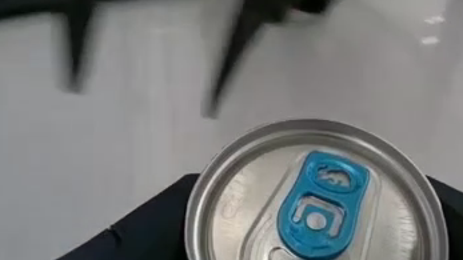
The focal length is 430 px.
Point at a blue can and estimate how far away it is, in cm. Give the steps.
Position in the image: (315, 236)
Opposite edges: (186, 238), (446, 238)
Size in pixels = 446 - 186 = 260 px
Actual size: about 5.0 cm
Distance from the camera = focal length * actual size / size in pixels = 430 * 5.0 / 260 = 8.3 cm
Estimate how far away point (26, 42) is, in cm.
49.9
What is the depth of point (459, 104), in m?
0.393
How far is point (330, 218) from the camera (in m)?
0.086
